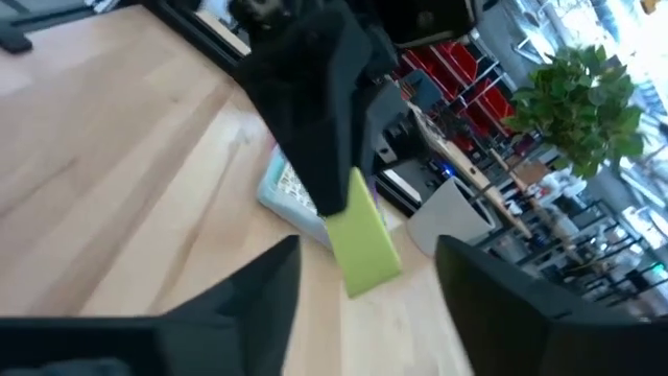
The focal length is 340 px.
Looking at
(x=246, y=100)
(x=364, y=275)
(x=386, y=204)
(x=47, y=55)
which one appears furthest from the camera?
(x=386, y=204)

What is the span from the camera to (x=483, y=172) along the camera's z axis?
4.097 m

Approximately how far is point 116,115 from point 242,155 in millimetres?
154

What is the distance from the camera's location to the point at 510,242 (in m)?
3.453

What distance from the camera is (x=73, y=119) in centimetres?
30.2

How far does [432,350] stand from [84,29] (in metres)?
0.609

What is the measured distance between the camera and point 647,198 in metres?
3.613

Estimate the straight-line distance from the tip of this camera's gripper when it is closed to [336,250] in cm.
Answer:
1.6

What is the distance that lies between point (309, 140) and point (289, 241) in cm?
5.0

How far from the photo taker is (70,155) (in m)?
0.279

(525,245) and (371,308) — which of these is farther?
(525,245)

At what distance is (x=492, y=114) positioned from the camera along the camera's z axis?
4432mm

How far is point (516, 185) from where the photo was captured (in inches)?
143.50

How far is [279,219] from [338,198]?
1.017 feet

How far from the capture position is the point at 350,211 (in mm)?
125

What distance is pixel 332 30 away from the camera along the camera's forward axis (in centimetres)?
13.6

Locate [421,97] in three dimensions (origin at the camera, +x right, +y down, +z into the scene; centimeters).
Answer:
(84.5, -91.0, 335.4)

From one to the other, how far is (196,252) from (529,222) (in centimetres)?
354.7

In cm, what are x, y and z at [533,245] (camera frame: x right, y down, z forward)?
(204.5, 58.4, 347.5)

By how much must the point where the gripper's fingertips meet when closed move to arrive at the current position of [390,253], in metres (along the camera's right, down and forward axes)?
(0.008, 0.003, 0.004)

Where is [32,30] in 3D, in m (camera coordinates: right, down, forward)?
(-0.301, -0.157, 0.333)

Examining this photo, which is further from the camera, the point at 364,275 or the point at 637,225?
the point at 637,225

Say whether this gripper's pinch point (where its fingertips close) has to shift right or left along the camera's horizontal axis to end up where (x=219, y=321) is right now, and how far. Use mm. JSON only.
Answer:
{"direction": "left", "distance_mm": 30}

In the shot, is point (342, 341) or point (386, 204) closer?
point (342, 341)

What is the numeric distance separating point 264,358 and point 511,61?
16.308 feet

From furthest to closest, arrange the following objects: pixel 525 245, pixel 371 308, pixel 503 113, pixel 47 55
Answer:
pixel 503 113 → pixel 525 245 → pixel 371 308 → pixel 47 55

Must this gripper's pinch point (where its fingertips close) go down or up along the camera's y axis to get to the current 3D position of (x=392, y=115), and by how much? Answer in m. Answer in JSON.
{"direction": "up", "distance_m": 0.057}
